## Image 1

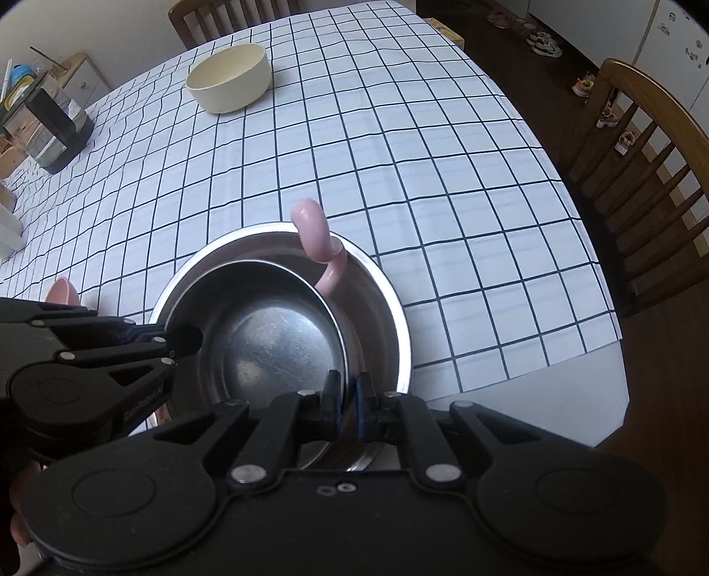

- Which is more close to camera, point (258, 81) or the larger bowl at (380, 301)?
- The larger bowl at (380, 301)
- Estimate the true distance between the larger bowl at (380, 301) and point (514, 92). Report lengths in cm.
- 180.7 centimeters
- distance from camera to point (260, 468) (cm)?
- 5.8 centimeters
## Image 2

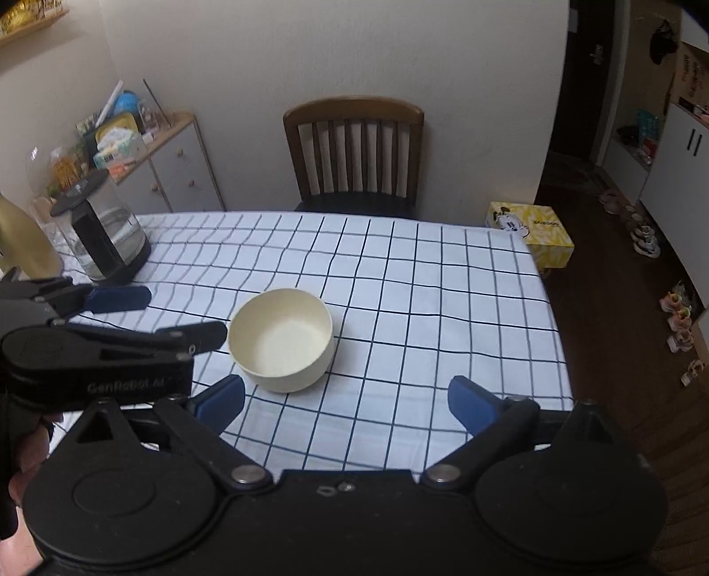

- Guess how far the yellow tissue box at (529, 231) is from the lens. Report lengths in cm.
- 101.6 centimeters
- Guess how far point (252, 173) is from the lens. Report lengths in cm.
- 123.7 centimeters
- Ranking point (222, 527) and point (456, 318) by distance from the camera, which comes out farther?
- Point (456, 318)
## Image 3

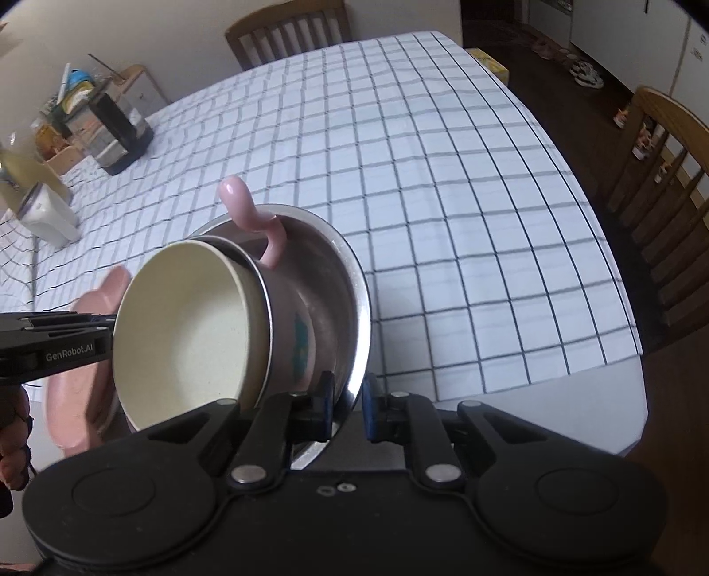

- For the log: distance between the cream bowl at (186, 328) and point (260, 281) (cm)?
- 7.6 centimeters
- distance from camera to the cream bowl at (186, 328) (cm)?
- 18.2 centimeters
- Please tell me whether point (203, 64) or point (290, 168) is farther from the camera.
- Point (203, 64)
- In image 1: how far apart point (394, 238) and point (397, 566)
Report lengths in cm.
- 26.1 centimeters
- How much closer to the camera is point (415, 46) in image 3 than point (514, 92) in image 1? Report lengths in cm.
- 83.4 centimeters
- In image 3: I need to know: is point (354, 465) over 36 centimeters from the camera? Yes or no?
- No
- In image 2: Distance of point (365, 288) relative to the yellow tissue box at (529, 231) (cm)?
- 87.2 centimeters
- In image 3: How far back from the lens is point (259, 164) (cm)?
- 41.3 centimeters
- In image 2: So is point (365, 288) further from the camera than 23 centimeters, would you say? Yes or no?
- Yes
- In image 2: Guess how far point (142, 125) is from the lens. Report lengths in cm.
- 93.6 centimeters
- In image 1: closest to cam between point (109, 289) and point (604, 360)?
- Point (604, 360)
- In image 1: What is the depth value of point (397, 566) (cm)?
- 3.6 centimeters
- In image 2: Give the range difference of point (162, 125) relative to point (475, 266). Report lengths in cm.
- 53.1 centimeters
